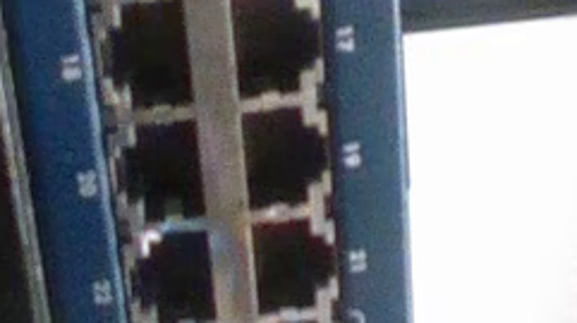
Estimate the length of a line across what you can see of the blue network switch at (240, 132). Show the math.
Actual span ≈ 4.2 cm
Endpoints: (28, 142), (401, 125)
Span in pixels = √((401 - 28)² + (142 - 125)²) = 373 px
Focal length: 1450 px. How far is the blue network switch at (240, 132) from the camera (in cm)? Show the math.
Distance from the camera = focal length · actual span / span in pixels = 1450 · 4.2 / 373 = 16.3 cm
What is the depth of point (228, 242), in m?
0.173
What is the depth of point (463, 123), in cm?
327.4
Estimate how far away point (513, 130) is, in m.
3.306
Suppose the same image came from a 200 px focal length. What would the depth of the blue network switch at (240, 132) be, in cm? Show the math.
Distance from the camera = focal length · actual span / span in pixels = 200 · 4.2 / 373 = 2.3 cm
